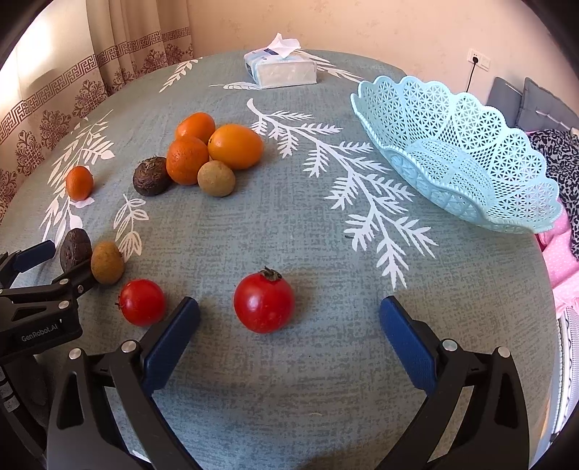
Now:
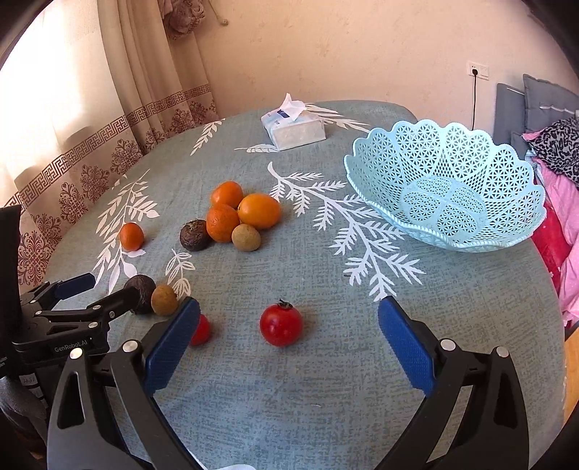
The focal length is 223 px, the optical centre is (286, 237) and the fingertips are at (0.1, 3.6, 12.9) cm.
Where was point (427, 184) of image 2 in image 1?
[433, 147]
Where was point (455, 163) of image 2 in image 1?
[462, 133]
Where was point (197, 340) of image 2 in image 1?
[149, 319]
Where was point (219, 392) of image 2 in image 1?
[183, 396]
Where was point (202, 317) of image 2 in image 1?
[155, 287]
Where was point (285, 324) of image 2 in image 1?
[272, 304]
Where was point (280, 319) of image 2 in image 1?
[264, 296]
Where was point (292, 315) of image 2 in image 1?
[280, 290]
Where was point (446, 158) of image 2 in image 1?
[453, 125]
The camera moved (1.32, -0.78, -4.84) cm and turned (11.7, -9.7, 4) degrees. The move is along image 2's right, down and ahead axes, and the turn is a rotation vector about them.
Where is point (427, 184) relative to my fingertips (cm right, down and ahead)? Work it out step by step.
In image 1: (433, 147)
Lens distortion: too large to triangulate
Depth: about 21.9 cm
Right of the camera: about 16.5 cm
Down from the camera: about -6.2 cm
From the fingertips = (right, down, depth) - fingertips = (16.5, -6.2, 21.9) - (0.1, 3.6, 12.9) = (16.4, -9.8, 9.0) cm
Is that point where the fingertips would close? no
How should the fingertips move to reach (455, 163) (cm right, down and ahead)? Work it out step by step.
In image 1: (462, 133)
Lens distortion: too large to triangulate
Depth: about 21.1 cm
Right of the camera: about 21.4 cm
Down from the camera: about -9.4 cm
From the fingertips = (right, down, depth) - fingertips = (21.4, -9.4, 21.1) - (0.1, 3.6, 12.9) = (21.3, -13.0, 8.2) cm
Is that point where the fingertips would close? no
